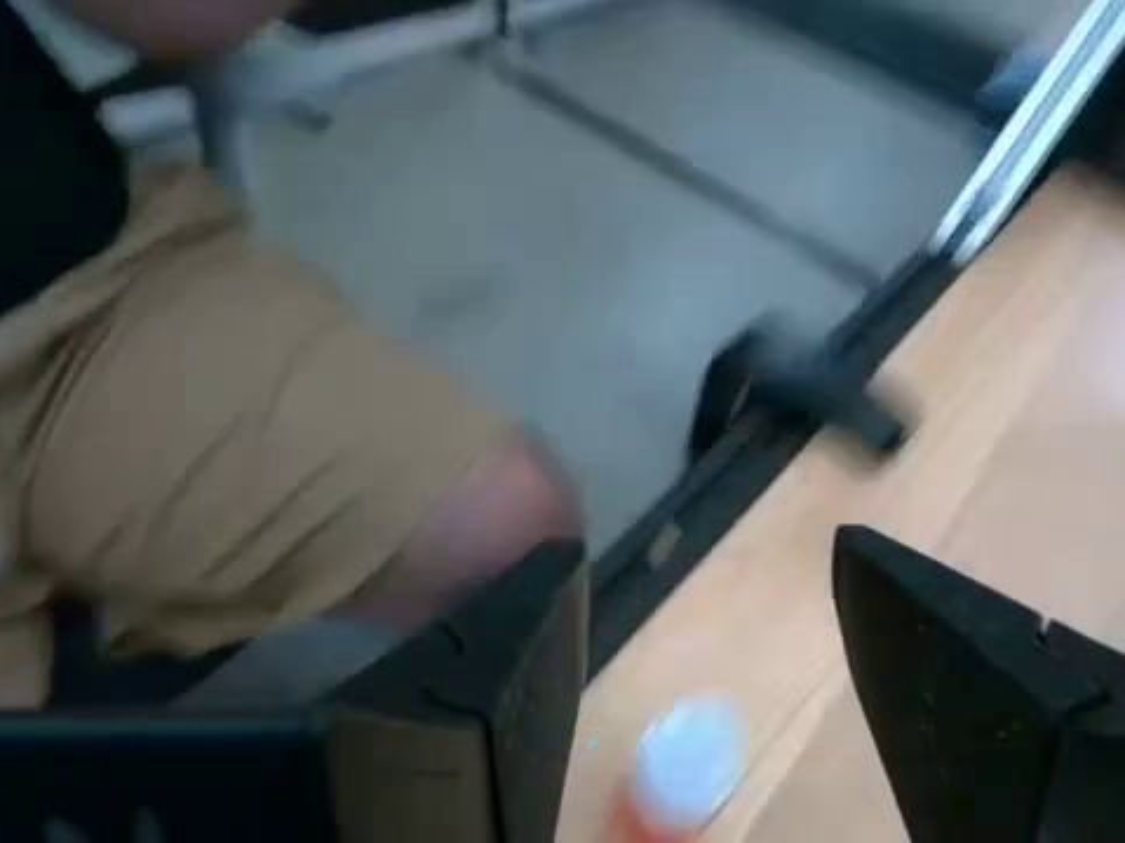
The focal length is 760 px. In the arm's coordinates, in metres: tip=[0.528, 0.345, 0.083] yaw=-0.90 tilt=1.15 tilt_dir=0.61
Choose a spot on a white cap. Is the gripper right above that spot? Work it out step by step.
White cap: at (691, 752)
Spot straight below the gripper: (640, 756)
Error right in the picture: about 0.003 m
Error up in the picture: about -0.016 m
Picture right, in the arm's axes = (cos(yaw), sin(yaw)) = (cos(-0.90), sin(-0.90)) = (0.622, -0.783)
Picture up, in the arm's axes = (-sin(yaw), cos(yaw)) = (0.783, 0.622)
Move = error right * picture right + error up * picture up = 0.003 * (0.622, -0.783) + (-0.016) * (0.783, 0.622) = (-0.011, -0.012) m
New position = tip + move = (0.528, 0.345) + (-0.011, -0.012) = (0.517, 0.333) m
Distance to move = sqrt((-0.011)^2 + (-0.012)^2) = 0.016 m
Lined up (within 0.02 m)? 0.016 < 0.02, so yes
